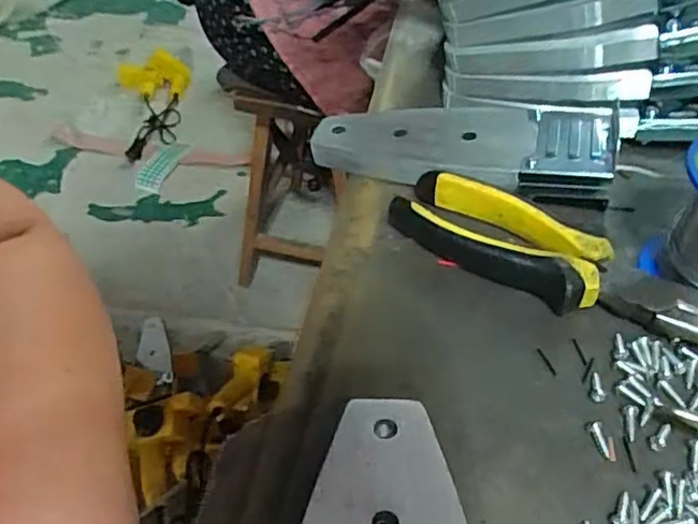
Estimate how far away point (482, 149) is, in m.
0.332
